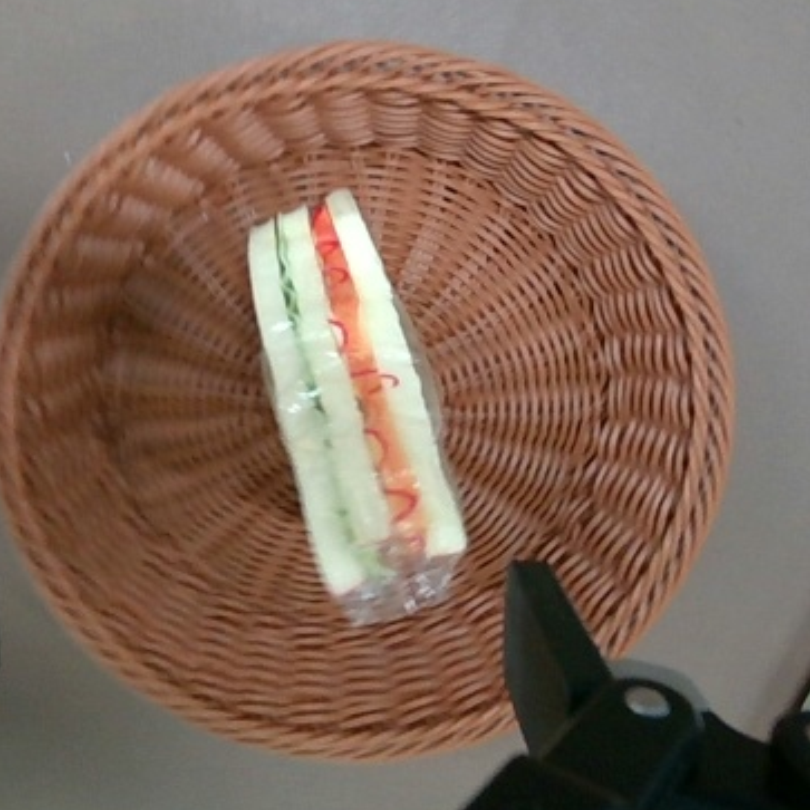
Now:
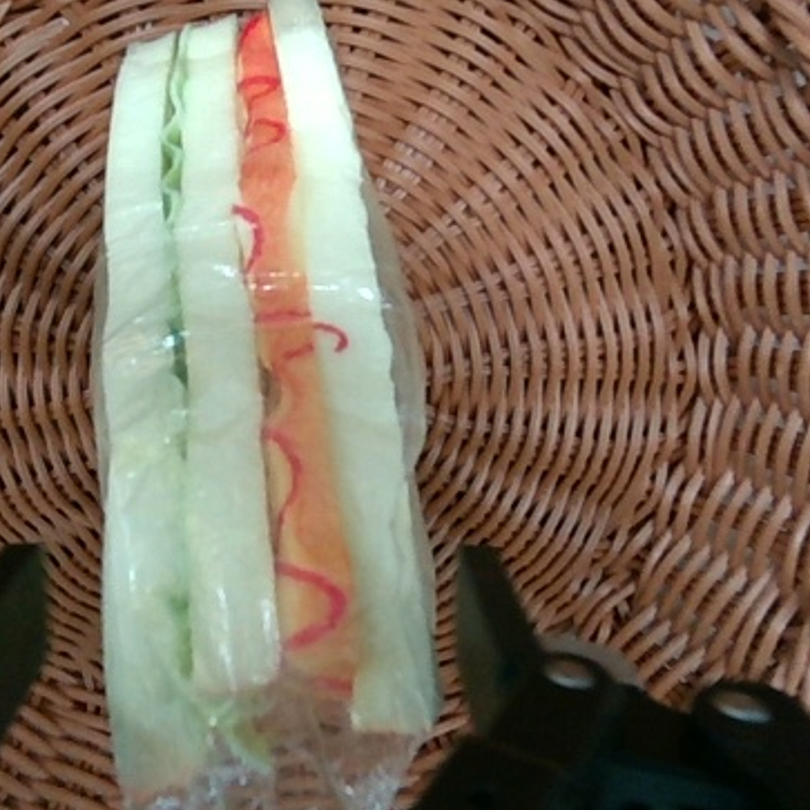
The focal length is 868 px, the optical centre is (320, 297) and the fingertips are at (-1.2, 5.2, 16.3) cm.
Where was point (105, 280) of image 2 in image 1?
[269, 366]
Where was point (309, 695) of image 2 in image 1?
[407, 542]
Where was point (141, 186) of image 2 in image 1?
[277, 313]
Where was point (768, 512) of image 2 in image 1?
[654, 440]
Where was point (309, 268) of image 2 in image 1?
[373, 347]
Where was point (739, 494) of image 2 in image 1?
[639, 433]
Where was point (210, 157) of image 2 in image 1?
[311, 294]
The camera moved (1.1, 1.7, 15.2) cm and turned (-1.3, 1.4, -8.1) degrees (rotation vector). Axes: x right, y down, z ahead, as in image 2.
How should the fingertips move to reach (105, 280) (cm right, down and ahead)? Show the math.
In image 1: (269, 366)
Lens distortion: small
Without the rotation = (269, 366) rotated by (1.3, -1.4, 8.1) degrees = (240, 337)
Disparity in x = 240 - 105 = 135 px
Pixels from centre = 240 - 320 = -80 px
Depth = (focal length * move right - pixels from centre * move ahead) / disparity = (868 * 1.1 - (-80) * 15.2) / 135 = (954.8 - (-1216)) / 135 = 2170.8 / 135 = 16.1 cm
Right of the camera = (x - centre x) * depth / focal length = (105 - 320) * 16.1 / 868 = -4.0 cm
Down from the camera = (y - centre y) * depth / focal length = (280 - 297) * 16.1 / 868 = -0.3 cm
Offset = (right, down, depth) - fingertips = (-4.0, -0.3, 16.1) - (-1.2, 5.2, 16.3) = (-2.8, -5.5, -0.2) cm
Would the fingertips close on that exact spot? no
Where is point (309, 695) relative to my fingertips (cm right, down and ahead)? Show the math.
In image 1: (407, 542)
Lens distortion: small
Without the rotation = (407, 542) rotated by (1.3, -1.4, 8.1) degrees = (352, 529)
Disparity in y = 529 - 695 = -166 px
Pixels from centre = 529 - 297 = 232 px
Depth = (focal length * move down - pixels from centre * move ahead) / disparity = (868 * 1.7 - 232 * 15.2) / (-166) = (1475.6 - 3526.4) / (-166) = -2050.8 / (-166) = 12.4 cm
Right of the camera = (x - centre x) * depth / focal length = (309 - 320) * 12.4 / 868 = -0.2 cm
Down from the camera = (y - centre y) * depth / focal length = (695 - 297) * 12.4 / 868 = 5.7 cm
Offset = (right, down, depth) - fingertips = (-0.2, 5.7, 12.4) - (-1.2, 5.2, 16.3) = (1.0, 0.5, -3.9) cm
Would the fingertips close on that exact spot? maybe
